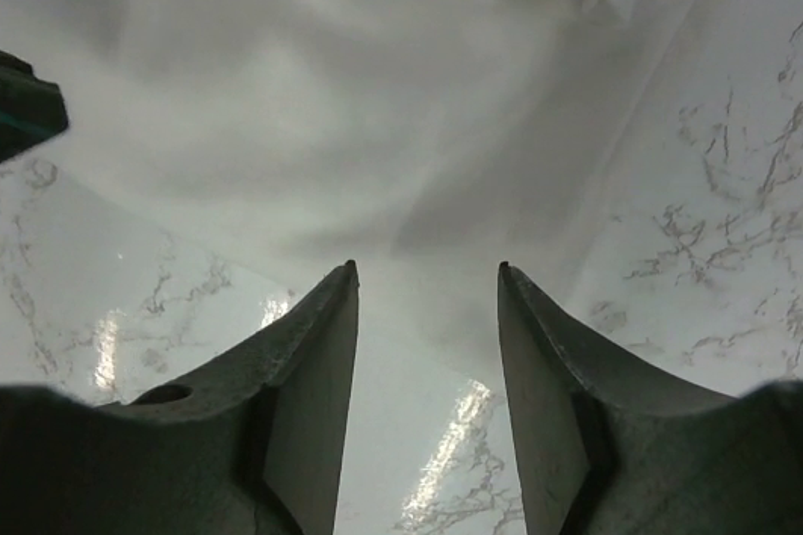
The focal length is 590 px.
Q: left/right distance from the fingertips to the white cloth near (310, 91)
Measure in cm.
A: 3.6cm to the left
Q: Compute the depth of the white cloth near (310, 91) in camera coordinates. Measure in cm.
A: 18.4cm
